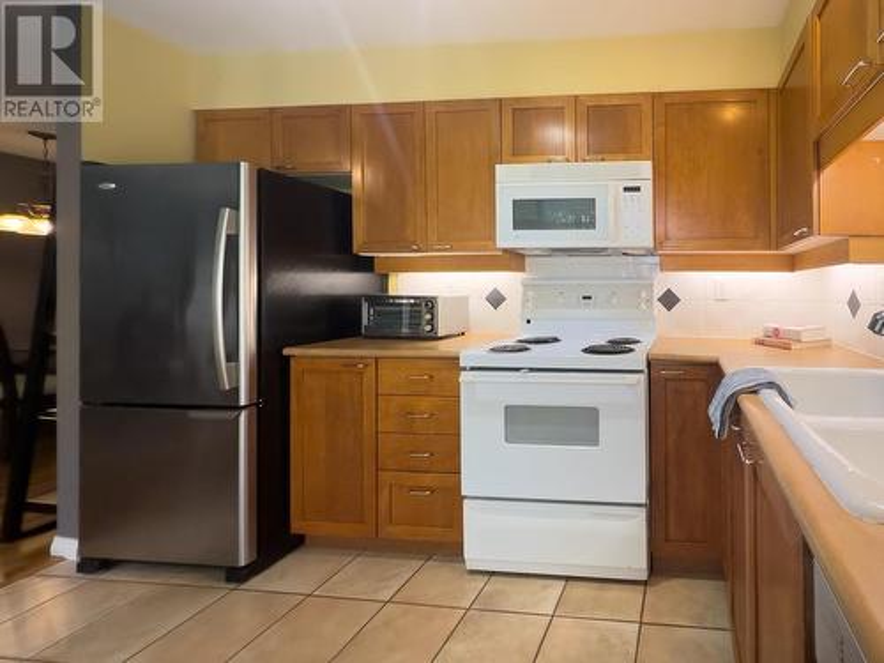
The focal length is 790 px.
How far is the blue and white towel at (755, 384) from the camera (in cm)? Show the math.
Opposite edges: (708, 419), (784, 385)
Real size ≈ 19.5 cm
Apparent size = √((784 - 708)² + (419 - 385)²) = 83 px
Distance from the camera = focal length × real size / apparent size = 790 × 19.5 / 83 = 185.6 cm
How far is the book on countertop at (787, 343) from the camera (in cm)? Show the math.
Opposite edges: (754, 343), (830, 344)
Real size ≈ 29.8 cm
Apparent size = √((830 - 754)² + (344 - 343)²) = 76 px
Distance from the camera = focal length × real size / apparent size = 790 × 29.8 / 76 = 309.8 cm
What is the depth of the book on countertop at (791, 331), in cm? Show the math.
Opposite edges: (762, 332), (827, 333)
Real size ≈ 25.8 cm
Apparent size = √((827 - 762)² + (333 - 332)²) = 65 px
Distance from the camera = focal length × real size / apparent size = 790 × 25.8 / 65 = 313.6 cm
